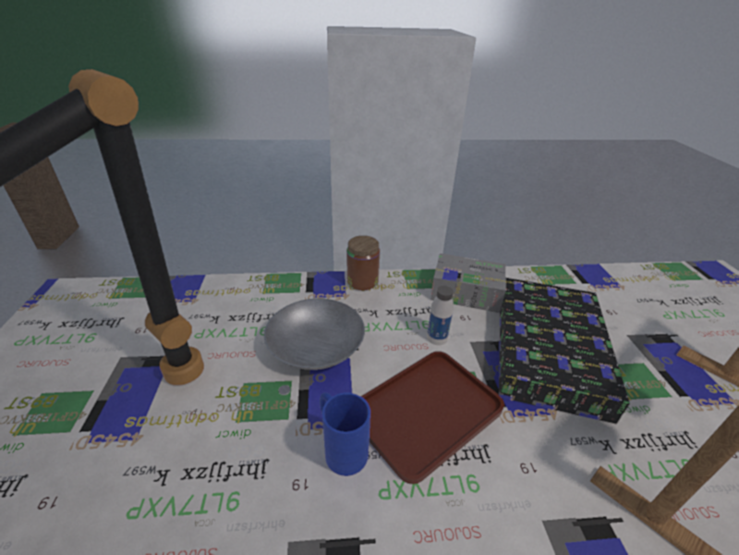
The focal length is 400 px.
What distance separates the tray seen at [429, 414] from the camera (m)? 0.669 m
What distance separates the box seen at [471, 281] from the camera (m)? 0.874 m
What distance separates the bowl seen at [314, 333] from the camera (m)? 0.817 m
What distance separates the bottle seen at [441, 316] from the camera (m)? 0.761 m
What distance separates the spot at [384, 240] from the camera (m)? 2.054 m
